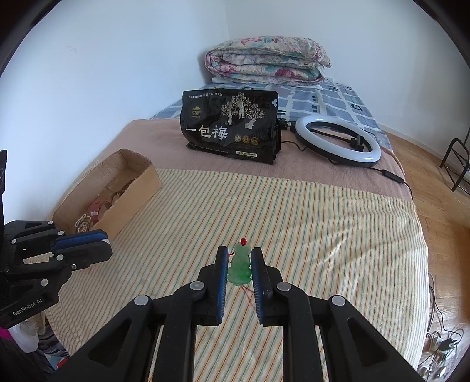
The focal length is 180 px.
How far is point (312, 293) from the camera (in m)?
0.203
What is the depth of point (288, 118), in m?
0.543
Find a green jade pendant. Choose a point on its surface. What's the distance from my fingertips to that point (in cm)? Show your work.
Where the fingertips would meet: pixel (238, 254), depth ≈ 12.9 cm
Green jade pendant: pixel (240, 265), depth ≈ 12.0 cm
Forward = object depth - fingertip depth = 12.0 - 12.9 = -0.9 cm
Right of the fingertips ≈ 0.2 cm
Down from the fingertips ≈ 0.6 cm
Straight-line distance = √(forward² + right² + down²) = √((-0.9)² + 0.2² + 0.6²) = 1.1 cm
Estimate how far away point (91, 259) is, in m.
0.106
